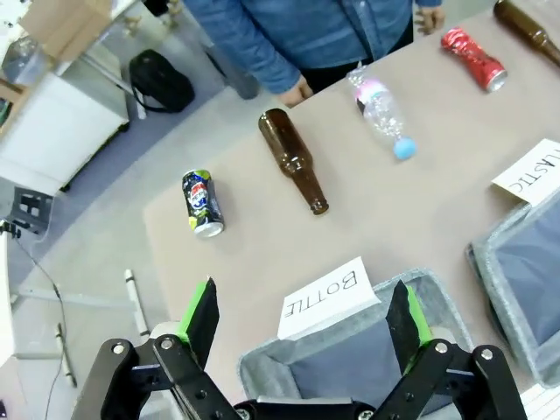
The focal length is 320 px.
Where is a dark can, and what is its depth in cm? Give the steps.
Location: (202, 204)
Edges: (192, 170), (211, 236)
Span in pixels = √((211 - 192)² + (236 - 170)²) = 69 px
Real span ≈ 12.1 cm
Distance = focal length · real span / span in pixels = 320 · 12.1 / 69 = 56.1 cm
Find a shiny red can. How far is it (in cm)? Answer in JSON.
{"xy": [472, 59], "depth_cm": 41.1}
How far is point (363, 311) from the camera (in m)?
0.42
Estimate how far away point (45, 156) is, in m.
1.89
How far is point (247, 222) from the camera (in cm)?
53.4
